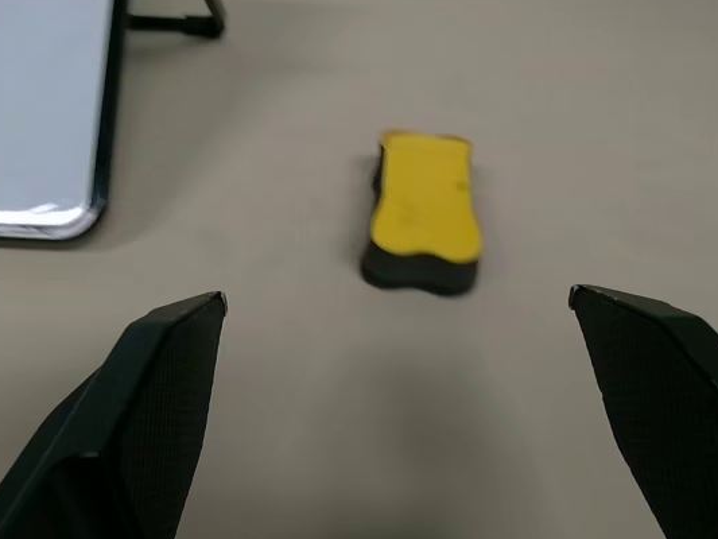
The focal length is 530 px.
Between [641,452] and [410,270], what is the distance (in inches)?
3.82

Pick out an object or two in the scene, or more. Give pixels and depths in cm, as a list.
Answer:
- eraser (422,212): 18.0 cm

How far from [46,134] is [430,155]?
0.422ft

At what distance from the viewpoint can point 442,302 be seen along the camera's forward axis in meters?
0.17

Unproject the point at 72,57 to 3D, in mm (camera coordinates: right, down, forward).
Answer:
(-93, -69, 166)

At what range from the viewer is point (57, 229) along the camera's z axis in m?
0.16

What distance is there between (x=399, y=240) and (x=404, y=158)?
0.124 ft

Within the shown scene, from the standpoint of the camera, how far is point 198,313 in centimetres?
8.6

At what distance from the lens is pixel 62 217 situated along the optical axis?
0.16 metres

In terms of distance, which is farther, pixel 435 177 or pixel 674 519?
pixel 435 177

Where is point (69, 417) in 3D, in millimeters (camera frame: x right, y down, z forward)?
(-34, 17, 61)

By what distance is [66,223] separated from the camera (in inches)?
6.34

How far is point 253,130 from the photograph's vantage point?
0.22m

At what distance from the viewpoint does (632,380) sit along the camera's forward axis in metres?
0.08

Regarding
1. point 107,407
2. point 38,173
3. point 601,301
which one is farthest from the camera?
point 38,173

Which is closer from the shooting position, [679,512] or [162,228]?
[679,512]

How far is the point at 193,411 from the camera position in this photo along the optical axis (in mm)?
85

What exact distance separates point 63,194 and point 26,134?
0.075 feet
